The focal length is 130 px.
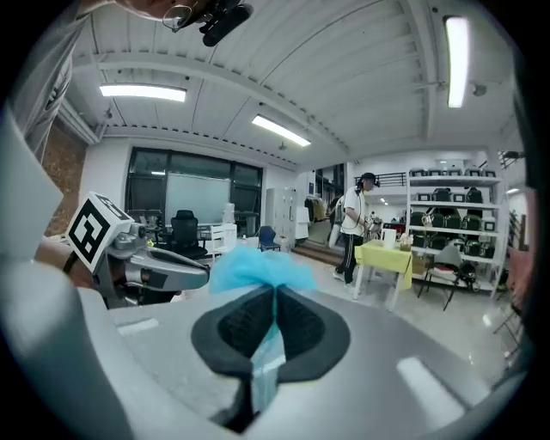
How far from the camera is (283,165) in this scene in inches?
162.94

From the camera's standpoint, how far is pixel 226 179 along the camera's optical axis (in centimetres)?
347.2

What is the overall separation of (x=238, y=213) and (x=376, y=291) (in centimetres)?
373.6

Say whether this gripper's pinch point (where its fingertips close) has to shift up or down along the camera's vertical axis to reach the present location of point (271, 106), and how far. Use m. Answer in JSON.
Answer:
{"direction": "up", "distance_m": 1.952}

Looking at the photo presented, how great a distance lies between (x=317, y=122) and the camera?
78.91 inches

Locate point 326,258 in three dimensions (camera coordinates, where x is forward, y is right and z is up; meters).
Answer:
(3.062, 1.243, -0.973)

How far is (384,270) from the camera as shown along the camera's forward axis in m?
1.849

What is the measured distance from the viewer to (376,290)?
1630 millimetres

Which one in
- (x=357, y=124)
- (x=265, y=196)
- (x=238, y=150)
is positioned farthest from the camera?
(x=265, y=196)

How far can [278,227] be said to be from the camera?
12.118ft

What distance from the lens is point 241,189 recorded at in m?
3.785

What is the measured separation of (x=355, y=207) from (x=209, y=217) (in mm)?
3321

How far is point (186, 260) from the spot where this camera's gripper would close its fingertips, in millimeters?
158

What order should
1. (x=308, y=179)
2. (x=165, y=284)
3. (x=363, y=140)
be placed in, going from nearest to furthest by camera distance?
(x=165, y=284), (x=363, y=140), (x=308, y=179)

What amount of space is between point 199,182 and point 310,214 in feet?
12.296

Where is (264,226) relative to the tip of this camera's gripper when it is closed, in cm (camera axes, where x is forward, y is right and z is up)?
(303.5, -29.6, -11.5)

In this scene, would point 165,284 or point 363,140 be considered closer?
point 165,284

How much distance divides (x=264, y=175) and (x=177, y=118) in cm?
276.7

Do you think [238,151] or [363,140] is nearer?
[363,140]

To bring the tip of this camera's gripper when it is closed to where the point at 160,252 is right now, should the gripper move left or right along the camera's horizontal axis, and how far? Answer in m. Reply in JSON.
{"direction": "left", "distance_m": 0.183}

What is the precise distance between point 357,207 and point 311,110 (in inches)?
70.65

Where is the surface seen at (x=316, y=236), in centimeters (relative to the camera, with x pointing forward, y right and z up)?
(419.0, 133.7, -57.4)

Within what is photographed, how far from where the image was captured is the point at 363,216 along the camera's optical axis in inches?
63.41

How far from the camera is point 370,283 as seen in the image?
1.869 meters

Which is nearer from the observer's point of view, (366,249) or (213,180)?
(366,249)

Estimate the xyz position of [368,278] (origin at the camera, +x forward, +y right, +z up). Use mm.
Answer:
(2000, 1712, -1094)

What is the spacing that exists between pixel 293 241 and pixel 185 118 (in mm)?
4193
